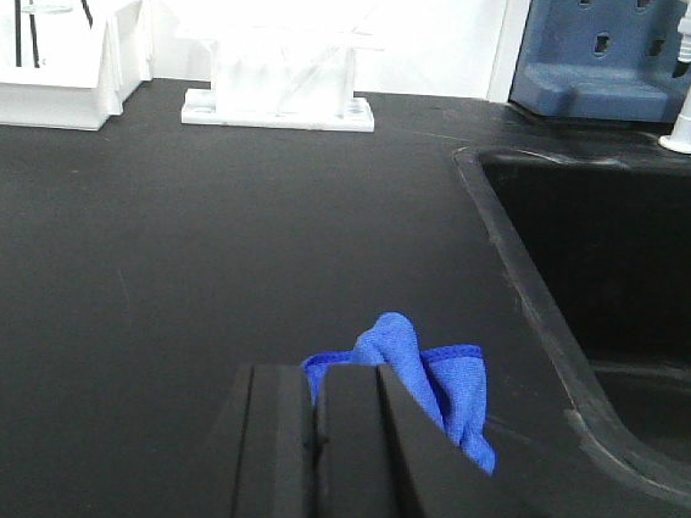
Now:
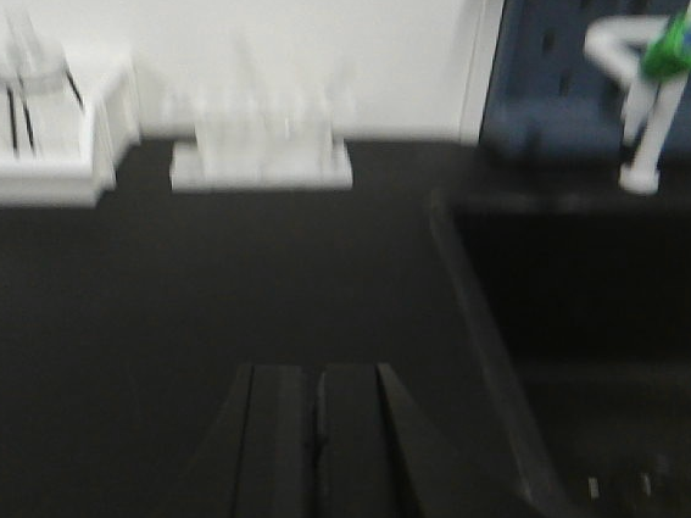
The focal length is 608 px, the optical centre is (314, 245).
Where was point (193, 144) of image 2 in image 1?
[206, 85]
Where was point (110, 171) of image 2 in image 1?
[116, 96]
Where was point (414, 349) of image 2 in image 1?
[441, 269]
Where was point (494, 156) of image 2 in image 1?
[525, 113]
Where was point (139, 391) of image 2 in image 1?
[130, 287]
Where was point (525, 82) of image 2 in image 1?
[561, 39]
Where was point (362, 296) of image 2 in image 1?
[383, 221]
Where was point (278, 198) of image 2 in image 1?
[294, 134]
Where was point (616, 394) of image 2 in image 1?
[645, 377]
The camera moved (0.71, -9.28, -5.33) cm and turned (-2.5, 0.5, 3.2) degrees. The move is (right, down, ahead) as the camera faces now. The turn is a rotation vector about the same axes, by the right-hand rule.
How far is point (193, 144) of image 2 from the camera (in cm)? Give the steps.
Same point in image 1: (206, 85)
Lens distortion: small
Corrected for the turn = (206, 85) rotated by (2.5, -0.5, -3.2) degrees = (190, 63)
Parallax in y = 63 − 144 = -81 px
Pixels from centre = 63 − 245 = -182 px
Depth = (focal length × move down − pixels from centre × move ahead) / parallax = (608 × (-9.28) − (-182) × (-5.33)) / (-81) = (-5642.24 − 970.06) / (-81) = -6612.3 / (-81) = 81.6 cm
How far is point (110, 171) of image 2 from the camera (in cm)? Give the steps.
Same point in image 1: (116, 96)
Lens distortion: small
Corrected for the turn = (116, 96) rotated by (2.5, -0.5, -3.2) degrees = (99, 79)
Parallax in y = 79 − 171 = -92 px
Pixels from centre = 79 − 245 = -166 px
Depth = (focal length × move down − pixels from centre × move ahead) / parallax = (608 × (-9.28) − (-166) × (-5.33)) / (-92) = (-5642.24 − 884.78) / (-92) = -6527.02 / (-92) = 70.9 cm
